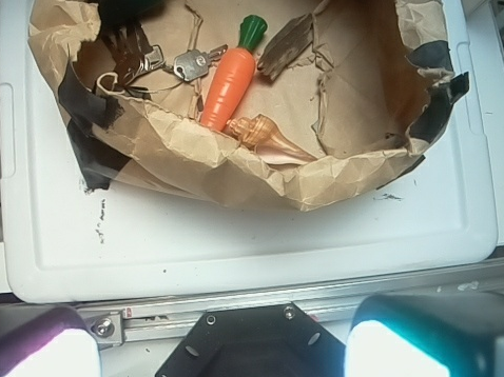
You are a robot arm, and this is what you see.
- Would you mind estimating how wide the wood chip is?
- 2.3 centimetres
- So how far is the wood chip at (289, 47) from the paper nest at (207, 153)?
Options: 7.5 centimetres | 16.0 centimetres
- 16.0 centimetres
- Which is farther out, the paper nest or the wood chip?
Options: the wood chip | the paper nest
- the wood chip
